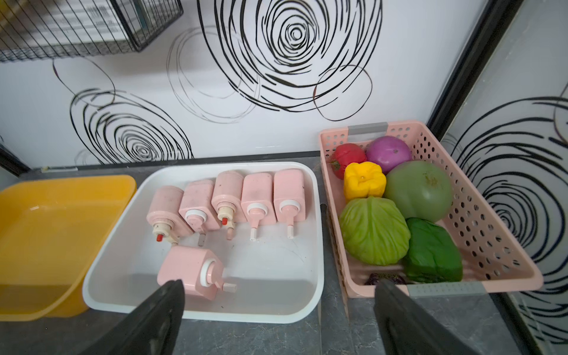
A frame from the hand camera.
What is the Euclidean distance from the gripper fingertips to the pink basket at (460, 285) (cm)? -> 24.7 centimeters
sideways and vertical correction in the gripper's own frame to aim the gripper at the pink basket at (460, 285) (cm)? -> 20.3 centimeters right, 11.2 centimeters down
